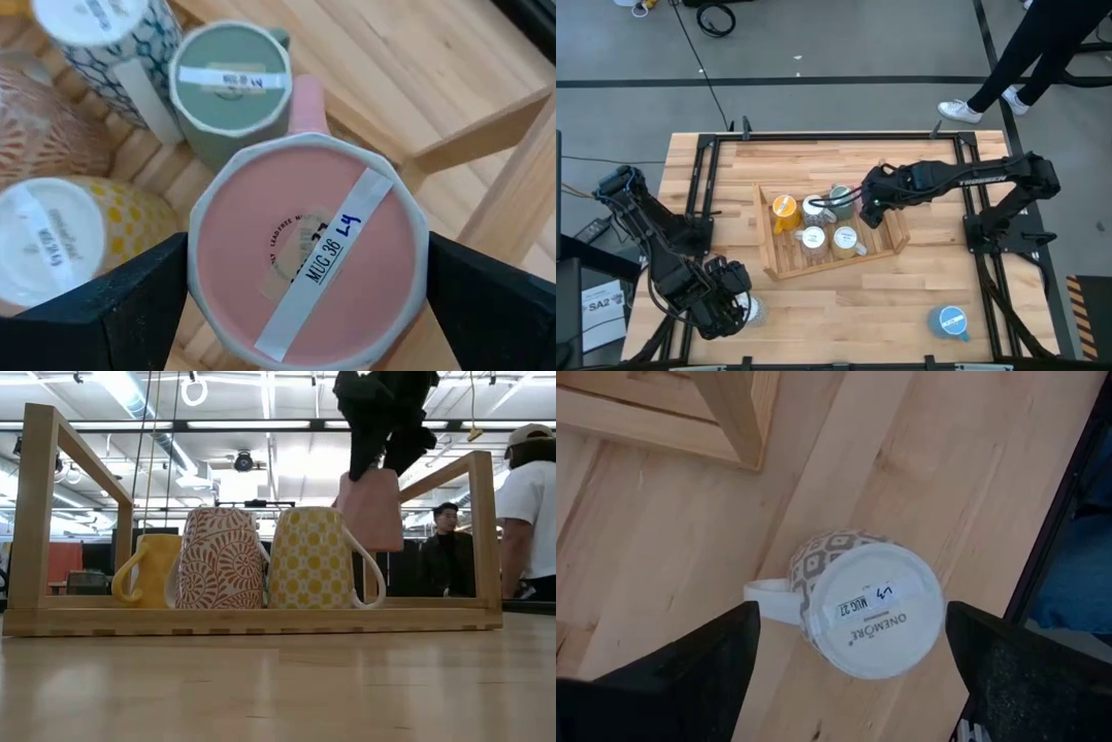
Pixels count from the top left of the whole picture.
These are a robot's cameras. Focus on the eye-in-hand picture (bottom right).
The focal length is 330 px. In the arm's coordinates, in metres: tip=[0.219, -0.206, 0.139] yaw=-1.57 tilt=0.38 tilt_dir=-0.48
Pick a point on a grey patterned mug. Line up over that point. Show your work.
Grey patterned mug: pixel (871, 608)
Spot straight below the gripper: (832, 600)
Gap right in the picture ≈ 0.019 m
Gap up in the picture ≈ -0.004 m
Picture right, in the arm's axes = (cos(yaw), sin(yaw)) = (cos(-1.57), sin(-1.57)) = (0.001, -1.000)
Picture up, in the arm's axes = (-sin(yaw), cos(yaw)) = (1.000, 0.001)
Move = gap right × picture right + gap up × picture up = 0.019 × (0.001, -1.000) + (-0.004) × (1.000, 0.001) = (-0.004, -0.019) m
New position = tip + move = (0.219, -0.206) + (-0.004, -0.019) = (0.215, -0.225) m
Length of the move = √((-0.004)² + (-0.019)²) = 0.019 m
Lined up before moving (within 0.02 m)? 0.019 < 0.02, so yes
